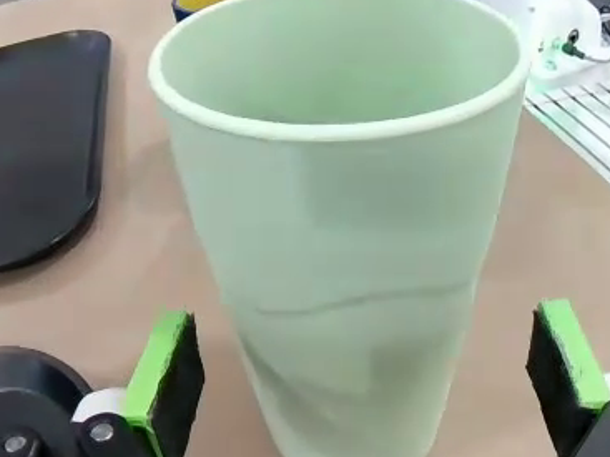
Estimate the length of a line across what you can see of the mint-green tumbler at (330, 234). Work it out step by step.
Actual span ≈ 6.9 cm
Opposite edges: (214, 271), (504, 181)
Span in the image = √((504 - 214)² + (271 - 181)²) = 304 px
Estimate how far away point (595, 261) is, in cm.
29.6
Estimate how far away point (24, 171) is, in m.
0.366
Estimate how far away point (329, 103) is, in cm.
17.8
